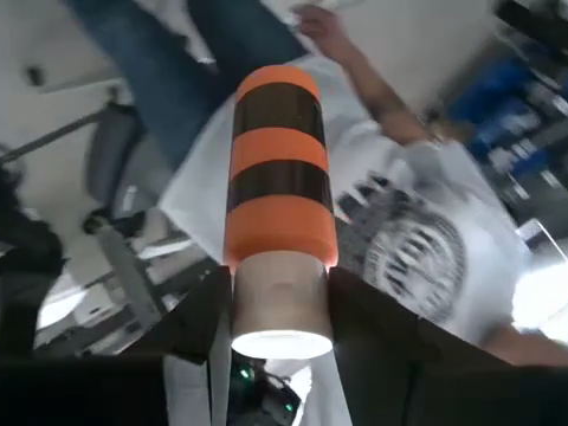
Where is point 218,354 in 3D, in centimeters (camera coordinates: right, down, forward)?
(-1.0, 2.2, 5.9)

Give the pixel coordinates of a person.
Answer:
[408, 225]

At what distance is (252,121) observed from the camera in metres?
0.126

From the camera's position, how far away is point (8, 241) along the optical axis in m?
0.396

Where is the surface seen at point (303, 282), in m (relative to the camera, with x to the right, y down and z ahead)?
(0.004, 0.017, 0.093)

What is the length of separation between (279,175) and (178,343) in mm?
60

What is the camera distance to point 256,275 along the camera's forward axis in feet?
0.307

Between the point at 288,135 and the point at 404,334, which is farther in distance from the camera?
the point at 288,135

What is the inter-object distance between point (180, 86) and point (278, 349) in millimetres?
453

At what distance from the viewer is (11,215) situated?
410mm

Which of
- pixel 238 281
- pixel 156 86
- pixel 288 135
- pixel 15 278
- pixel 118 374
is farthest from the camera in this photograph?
pixel 156 86

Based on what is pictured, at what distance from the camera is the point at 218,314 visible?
0.245 feet

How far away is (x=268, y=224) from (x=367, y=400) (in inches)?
1.85

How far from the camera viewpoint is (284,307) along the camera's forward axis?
0.089 metres

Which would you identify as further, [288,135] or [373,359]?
[288,135]

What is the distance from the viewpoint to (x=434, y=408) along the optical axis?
0.056 meters

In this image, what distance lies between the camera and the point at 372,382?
0.245 feet
